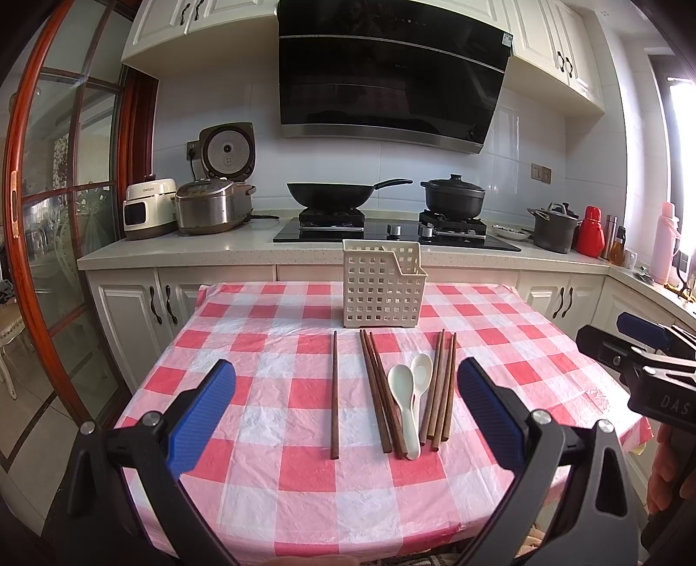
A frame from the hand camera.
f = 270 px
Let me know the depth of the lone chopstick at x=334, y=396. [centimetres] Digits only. 32.7
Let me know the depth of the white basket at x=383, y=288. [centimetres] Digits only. 46.3
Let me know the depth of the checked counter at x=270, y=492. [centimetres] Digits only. 19.6
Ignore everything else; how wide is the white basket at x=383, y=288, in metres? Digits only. 0.145
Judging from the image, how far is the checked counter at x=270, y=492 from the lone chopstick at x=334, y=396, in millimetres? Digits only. 154
